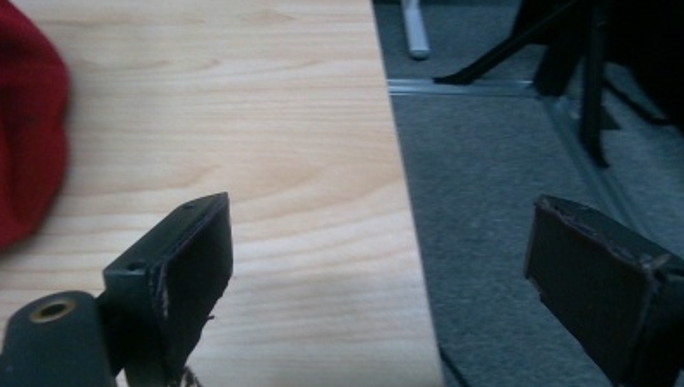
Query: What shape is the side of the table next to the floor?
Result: The side of the table is a straight edge.
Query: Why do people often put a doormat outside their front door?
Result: It lets people wipe dirt and water off their shoes before going inside.
Query: distance from camera to the grey floor at 513,206? Report lengths in cm. Number only.
Result: 94.8
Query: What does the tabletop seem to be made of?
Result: Wood or wood-look laminate
Query: Please compute the straight-line distance between the grey floor at 513,206 and the spot at pixel 472,209. Report lengths in cm. Number only.
Result: 10.8
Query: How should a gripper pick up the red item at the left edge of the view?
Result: Pinch it gently and lift slowly
Query: Estimate how far from the lens the spot at pixel 536,246 is. Report lengths in cm. Number only.
Result: 9.2
